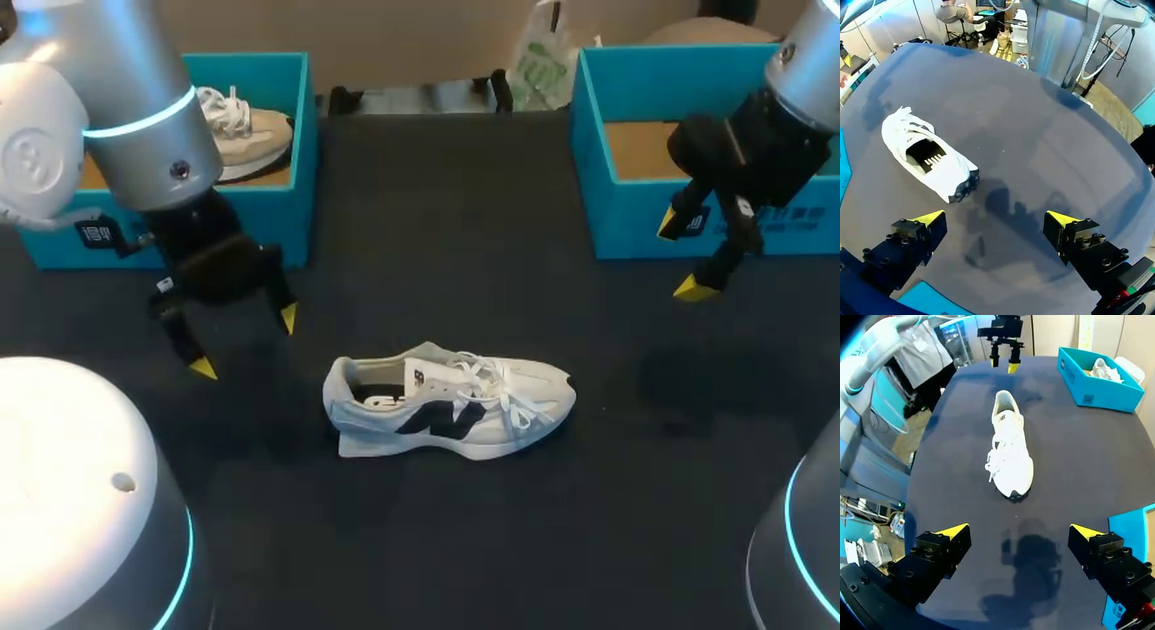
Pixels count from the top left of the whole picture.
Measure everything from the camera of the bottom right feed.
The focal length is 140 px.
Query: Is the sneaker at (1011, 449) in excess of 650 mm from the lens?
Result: No.
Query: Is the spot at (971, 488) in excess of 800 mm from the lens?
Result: No.
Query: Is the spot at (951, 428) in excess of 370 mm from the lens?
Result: Yes.
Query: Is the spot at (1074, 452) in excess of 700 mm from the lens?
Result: No.
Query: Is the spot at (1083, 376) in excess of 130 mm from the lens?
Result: Yes.
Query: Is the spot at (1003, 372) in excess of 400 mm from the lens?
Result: Yes.
